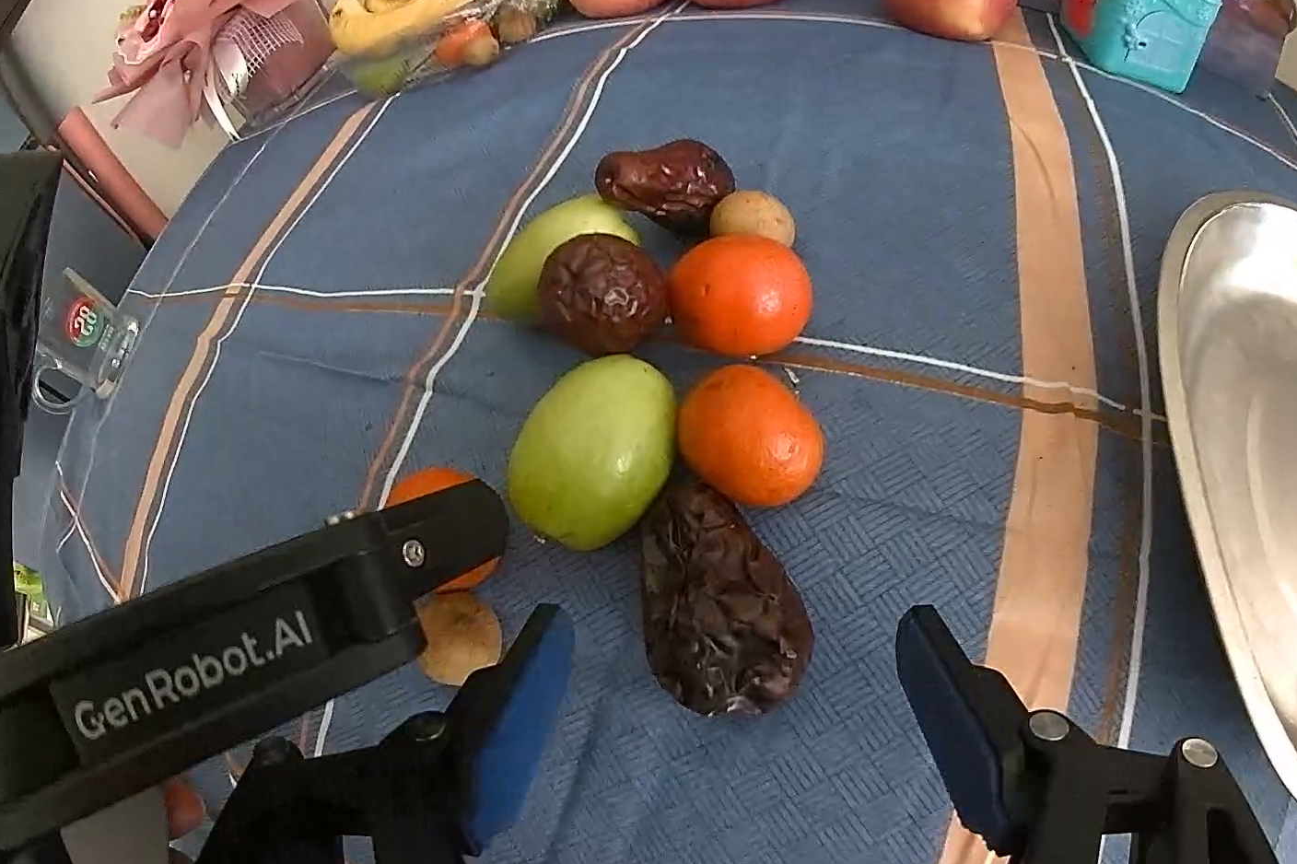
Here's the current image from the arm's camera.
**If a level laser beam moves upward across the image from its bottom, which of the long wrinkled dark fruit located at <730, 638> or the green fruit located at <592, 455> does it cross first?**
The long wrinkled dark fruit

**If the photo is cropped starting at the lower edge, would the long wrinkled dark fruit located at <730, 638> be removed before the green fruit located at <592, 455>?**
Yes

